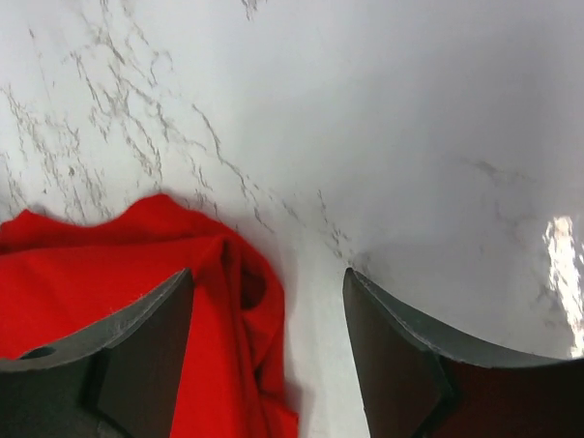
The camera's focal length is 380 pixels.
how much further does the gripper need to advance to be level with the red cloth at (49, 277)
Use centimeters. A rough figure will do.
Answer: 4 cm
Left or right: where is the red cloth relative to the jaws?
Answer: left
